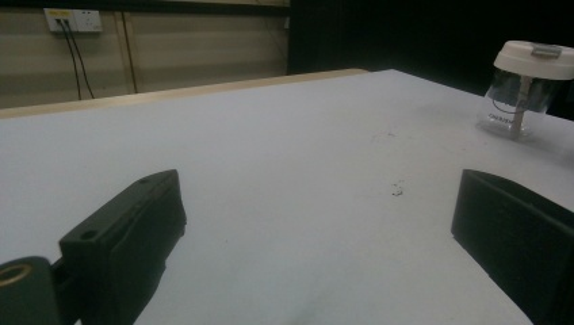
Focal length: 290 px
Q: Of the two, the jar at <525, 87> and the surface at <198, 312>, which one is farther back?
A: jar at <525, 87>
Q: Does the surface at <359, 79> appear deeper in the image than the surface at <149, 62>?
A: No
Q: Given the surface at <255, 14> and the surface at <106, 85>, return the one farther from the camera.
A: surface at <255, 14>
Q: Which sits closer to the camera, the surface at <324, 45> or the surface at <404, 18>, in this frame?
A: surface at <404, 18>
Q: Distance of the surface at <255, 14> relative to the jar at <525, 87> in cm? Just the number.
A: 148.7
